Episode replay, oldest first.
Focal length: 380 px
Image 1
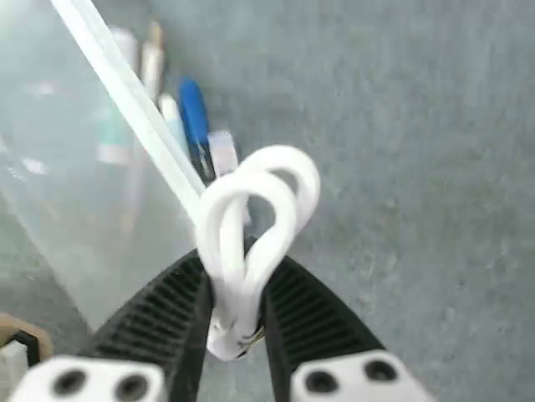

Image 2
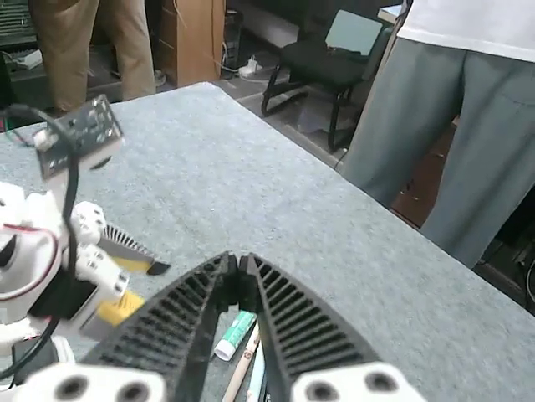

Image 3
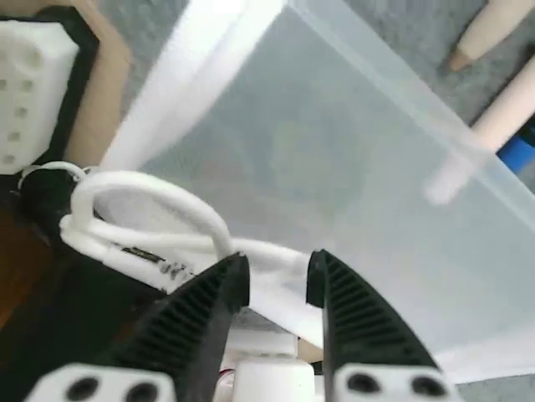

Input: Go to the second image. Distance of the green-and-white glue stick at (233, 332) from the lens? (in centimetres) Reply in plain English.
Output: The camera is separated from the green-and-white glue stick at (233, 332) by 41.9 cm.
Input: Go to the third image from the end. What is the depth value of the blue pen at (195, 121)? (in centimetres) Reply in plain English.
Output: The camera is separated from the blue pen at (195, 121) by 25.0 cm.
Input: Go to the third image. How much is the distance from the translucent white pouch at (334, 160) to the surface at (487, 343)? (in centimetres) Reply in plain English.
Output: The direct distance between the translucent white pouch at (334, 160) and the surface at (487, 343) works out to 16.7 cm.
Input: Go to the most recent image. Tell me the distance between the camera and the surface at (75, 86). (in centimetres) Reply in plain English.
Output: From the look of it, the surface at (75, 86) is 14.2 cm from the camera.
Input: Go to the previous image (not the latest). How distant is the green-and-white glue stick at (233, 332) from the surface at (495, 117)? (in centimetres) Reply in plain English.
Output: Straight-line distance, the surface at (495, 117) to the green-and-white glue stick at (233, 332): 60.1 cm.
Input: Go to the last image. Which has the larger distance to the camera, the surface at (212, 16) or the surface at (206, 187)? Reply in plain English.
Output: Comparing the surface at (212, 16) with the surface at (206, 187), the object at greater depth is the surface at (206, 187).
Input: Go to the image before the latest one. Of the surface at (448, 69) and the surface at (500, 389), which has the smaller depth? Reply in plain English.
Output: Of the surface at (448, 69) and the surface at (500, 389), the one in front from the camera's view is the surface at (500, 389).
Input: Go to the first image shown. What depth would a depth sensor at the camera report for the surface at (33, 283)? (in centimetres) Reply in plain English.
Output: Seen from the camera, the surface at (33, 283) lies at a depth of 27.7 cm.
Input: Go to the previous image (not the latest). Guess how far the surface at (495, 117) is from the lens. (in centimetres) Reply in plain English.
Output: In camera coordinates, the surface at (495, 117) has a depth of 68.7 cm.
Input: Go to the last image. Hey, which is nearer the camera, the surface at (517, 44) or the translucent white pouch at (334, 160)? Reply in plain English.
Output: Of the surface at (517, 44) and the translucent white pouch at (334, 160), the shallower in depth is the surface at (517, 44).
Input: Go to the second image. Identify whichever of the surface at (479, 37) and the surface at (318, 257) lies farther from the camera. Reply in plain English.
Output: Seen from the camera, of the surface at (479, 37) and the surface at (318, 257) the further one is the surface at (479, 37).
